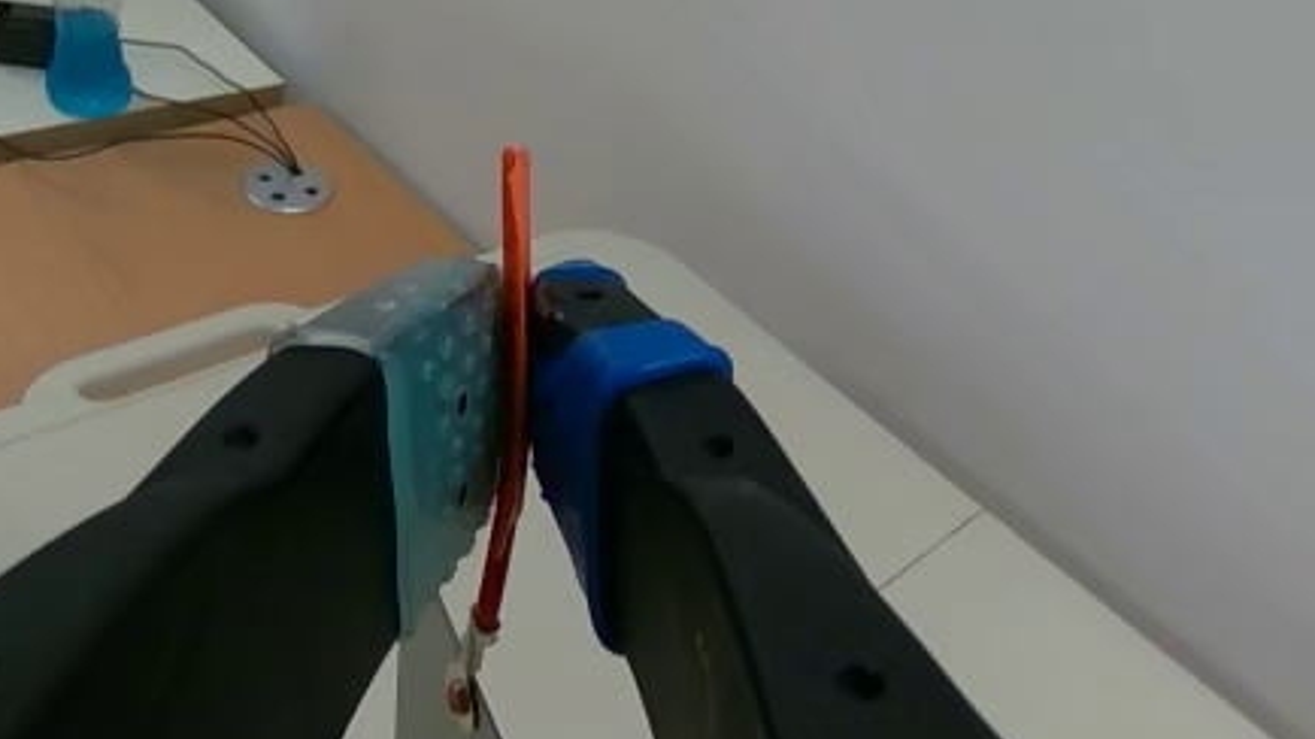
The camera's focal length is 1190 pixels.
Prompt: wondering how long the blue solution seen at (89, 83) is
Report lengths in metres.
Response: Around 0.090 m, longest side.

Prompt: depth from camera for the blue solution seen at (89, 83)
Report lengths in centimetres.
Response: 100.9 cm or so.

